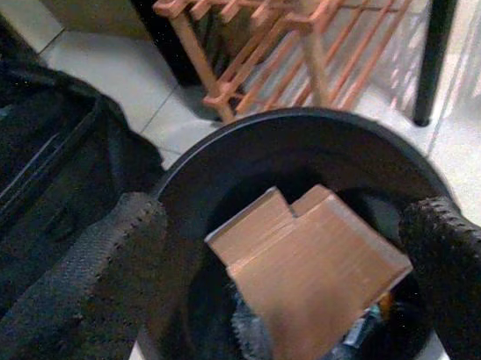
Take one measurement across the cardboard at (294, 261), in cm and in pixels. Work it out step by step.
Real span ≈ 15.7 cm
Opposite edges: (250, 204), (347, 330)
Span in pixels = √((347 - 250)² + (330 - 204)²) = 159 px
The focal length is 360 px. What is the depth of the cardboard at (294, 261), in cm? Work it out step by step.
Distance from the camera = focal length · real span / span in pixels = 360 · 15.7 / 159 = 35.5 cm
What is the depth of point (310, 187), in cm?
39.1
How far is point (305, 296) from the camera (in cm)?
35.9
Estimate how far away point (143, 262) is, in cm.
8.4
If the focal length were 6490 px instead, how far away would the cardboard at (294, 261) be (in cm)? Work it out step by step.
Distance from the camera = focal length · real span / span in pixels = 6490 · 15.7 / 159 = 640.8 cm
